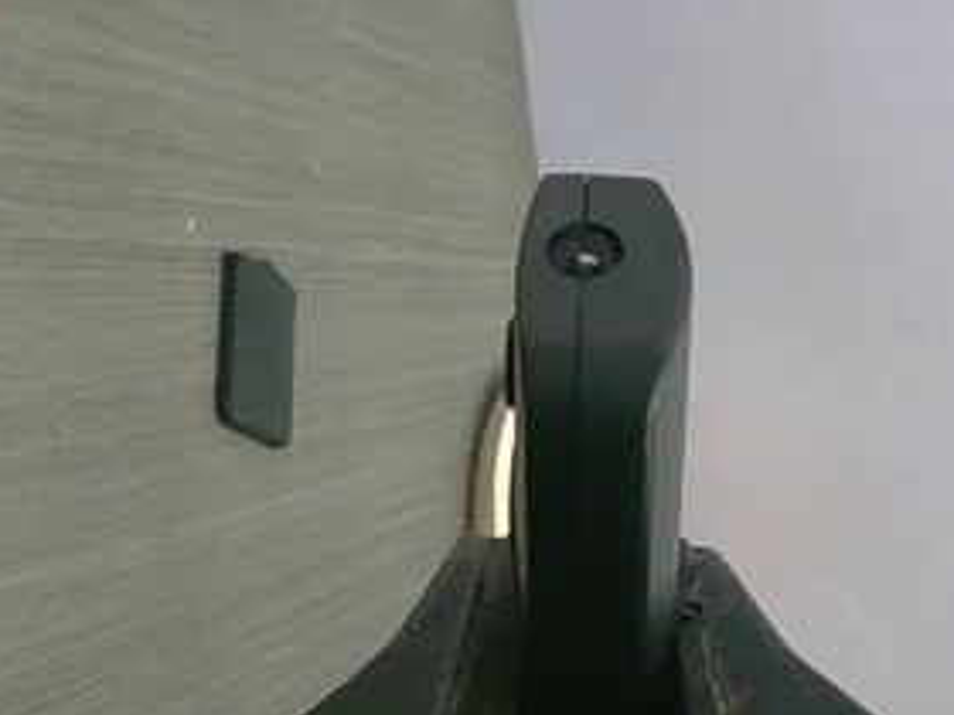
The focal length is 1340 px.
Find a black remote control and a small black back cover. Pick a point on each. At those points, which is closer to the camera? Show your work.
Black remote control: at (601, 403), depth: about 9.5 cm
Small black back cover: at (257, 345), depth: about 42.8 cm
Compare the depths: 9.5 < 42.8
Closer: black remote control
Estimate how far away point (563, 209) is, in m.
0.105
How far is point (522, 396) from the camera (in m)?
0.097
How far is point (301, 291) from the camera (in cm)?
47.0
